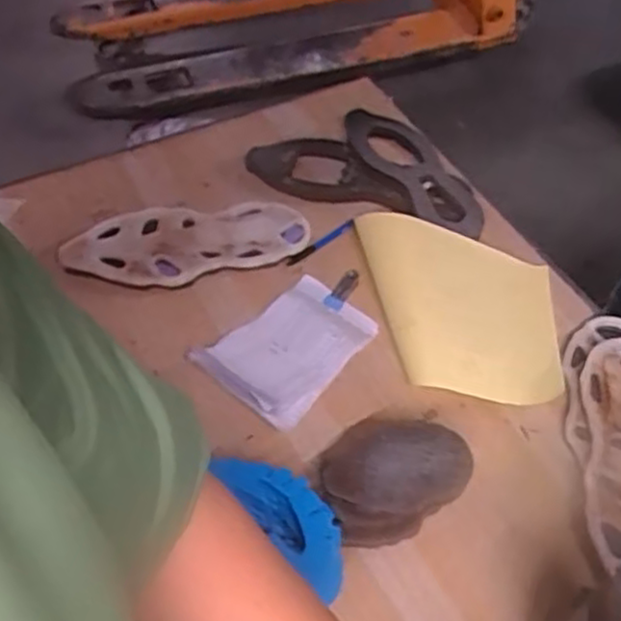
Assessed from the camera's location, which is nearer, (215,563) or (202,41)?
(215,563)

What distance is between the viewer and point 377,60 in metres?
2.166

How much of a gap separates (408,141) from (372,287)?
25.9 cm

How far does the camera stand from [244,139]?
1.099 metres

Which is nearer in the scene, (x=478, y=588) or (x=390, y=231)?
(x=478, y=588)

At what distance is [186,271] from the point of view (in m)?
0.879

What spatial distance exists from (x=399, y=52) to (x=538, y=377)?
161.9cm

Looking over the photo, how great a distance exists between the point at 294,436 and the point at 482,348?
0.229 metres

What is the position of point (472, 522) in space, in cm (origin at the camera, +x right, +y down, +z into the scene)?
(16.0, 20.9, 73.3)

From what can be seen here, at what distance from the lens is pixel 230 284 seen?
2.984 ft

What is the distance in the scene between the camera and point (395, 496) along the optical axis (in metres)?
0.670

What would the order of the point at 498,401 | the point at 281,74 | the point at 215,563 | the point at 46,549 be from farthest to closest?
the point at 281,74 > the point at 498,401 > the point at 215,563 > the point at 46,549

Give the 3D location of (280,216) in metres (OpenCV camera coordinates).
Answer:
(-0.038, -0.121, 0.938)

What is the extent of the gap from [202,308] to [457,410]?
0.317 meters

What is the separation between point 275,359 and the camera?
2.719ft

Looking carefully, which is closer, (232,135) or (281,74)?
(232,135)

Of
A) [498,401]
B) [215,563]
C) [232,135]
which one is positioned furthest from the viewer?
[232,135]

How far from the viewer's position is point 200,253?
2.930 feet

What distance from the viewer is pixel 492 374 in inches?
31.84

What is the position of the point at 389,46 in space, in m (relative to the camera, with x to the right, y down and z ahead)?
(0.232, -0.779, 2.121)

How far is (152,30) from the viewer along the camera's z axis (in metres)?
2.280

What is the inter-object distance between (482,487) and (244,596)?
456mm

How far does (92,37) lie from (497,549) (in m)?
2.068
